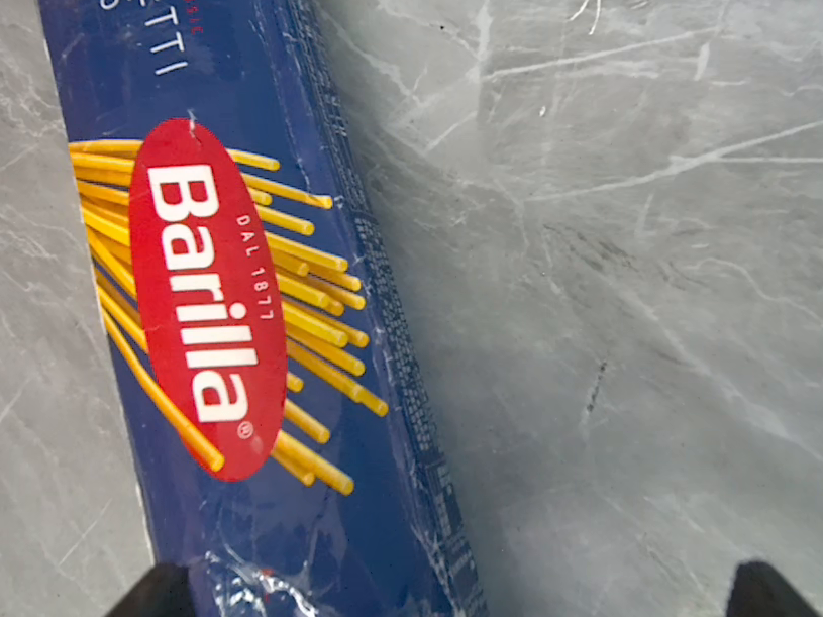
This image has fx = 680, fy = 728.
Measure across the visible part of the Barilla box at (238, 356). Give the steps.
Actual size ≈ 6.7 cm
Edge pixels: (119, 388), (400, 314)
Apparent size = √((400 - 119)² + (388 - 314)²) = 291 px
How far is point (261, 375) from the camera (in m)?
0.15
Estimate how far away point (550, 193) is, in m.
0.20
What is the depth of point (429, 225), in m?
0.20
